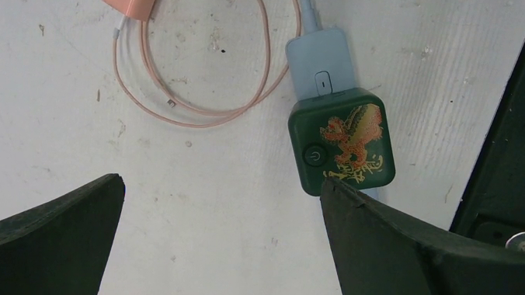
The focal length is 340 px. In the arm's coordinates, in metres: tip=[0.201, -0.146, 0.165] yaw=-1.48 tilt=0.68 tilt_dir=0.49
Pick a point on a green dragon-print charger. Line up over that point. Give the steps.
Green dragon-print charger: pixel (341, 140)
Spot straight below the gripper: (283, 117)
Offset right in the image: about 0.050 m
Offset up in the image: about 0.006 m, after correcting for the viewing angle (in raw pixels, the point is below the landing spot)
Image right, in the arm's axes = (cos(yaw), sin(yaw)) = (cos(-1.48), sin(-1.48)) = (0.091, -0.996)
Image up, in the arm's axes = (-sin(yaw), cos(yaw)) = (0.996, 0.091)
Move = offset right * image right + offset up * image up = 0.050 * (0.091, -0.996) + 0.006 * (0.996, 0.091) = (0.011, -0.049) m
New position = tip + move = (0.201, -0.146) + (0.011, -0.049) = (0.212, -0.195) m
Distance to move = sqrt(0.011^2 + (-0.049)^2) = 0.050 m
Lined up before the move (within 0.02 m)? 0.050 >= 0.02, so no
